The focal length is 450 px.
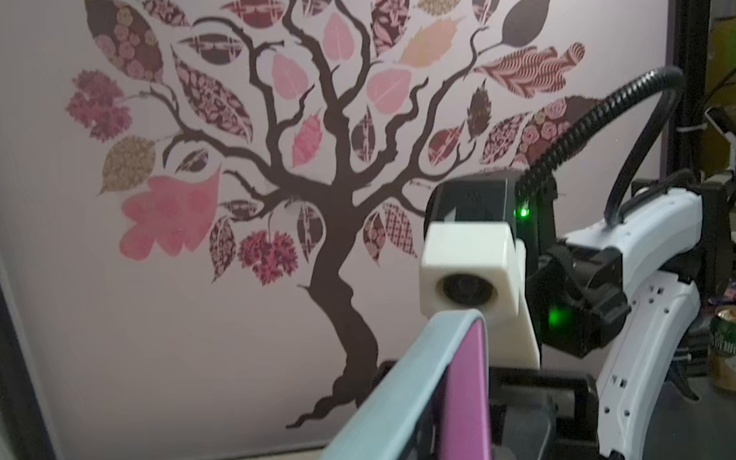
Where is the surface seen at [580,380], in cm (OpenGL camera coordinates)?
(9.3, -6.1, -18.3)

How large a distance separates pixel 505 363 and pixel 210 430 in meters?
0.73

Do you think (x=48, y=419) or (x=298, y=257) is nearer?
(x=298, y=257)

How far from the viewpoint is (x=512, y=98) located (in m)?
0.62

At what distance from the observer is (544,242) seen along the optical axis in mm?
276

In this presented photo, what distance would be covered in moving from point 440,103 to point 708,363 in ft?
1.89

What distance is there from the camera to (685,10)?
54.5 centimetres

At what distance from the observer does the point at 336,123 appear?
0.66 m

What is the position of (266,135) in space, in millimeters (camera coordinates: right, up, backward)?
(-135, 125, -677)

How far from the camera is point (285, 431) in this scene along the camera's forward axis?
2.600 feet

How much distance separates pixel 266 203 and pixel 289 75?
0.17 metres

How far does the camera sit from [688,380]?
65.6 centimetres

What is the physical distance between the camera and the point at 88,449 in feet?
2.74

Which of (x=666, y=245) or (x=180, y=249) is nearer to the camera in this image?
(x=666, y=245)

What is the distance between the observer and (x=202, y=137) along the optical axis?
0.69m

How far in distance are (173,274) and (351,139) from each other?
0.33 metres

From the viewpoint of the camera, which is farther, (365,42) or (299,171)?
(299,171)

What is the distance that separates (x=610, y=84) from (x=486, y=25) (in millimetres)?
198

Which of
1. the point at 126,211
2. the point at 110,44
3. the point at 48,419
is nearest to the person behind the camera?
the point at 110,44

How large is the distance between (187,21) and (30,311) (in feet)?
1.54

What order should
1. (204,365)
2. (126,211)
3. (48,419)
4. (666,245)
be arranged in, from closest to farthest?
(666,245)
(126,211)
(204,365)
(48,419)

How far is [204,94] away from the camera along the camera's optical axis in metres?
0.68

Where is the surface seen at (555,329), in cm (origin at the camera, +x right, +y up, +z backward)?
(12.6, -6.2, -28.4)
